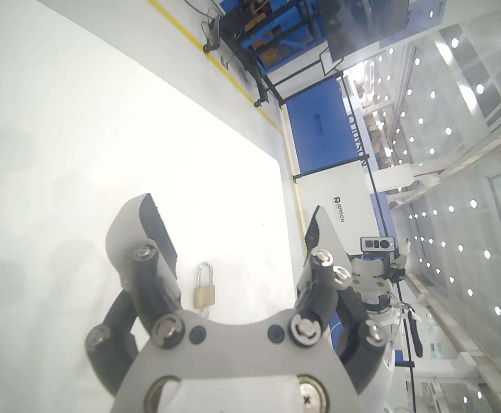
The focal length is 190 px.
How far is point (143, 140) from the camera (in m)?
0.290
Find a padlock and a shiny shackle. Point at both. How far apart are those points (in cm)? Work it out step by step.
Padlock: at (204, 296), depth ≈ 33.2 cm
Shiny shackle: at (204, 264), depth ≈ 34.8 cm
Gap across the image ≈ 5.3 cm
Depth gap = 34.8 − 33.2 = 1.6 cm
Total distance = √(gap across the image² + depth gap²) = √(5.3² + 1.6²) = 5.5 cm
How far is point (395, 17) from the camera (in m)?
1.737
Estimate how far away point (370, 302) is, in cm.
33.9
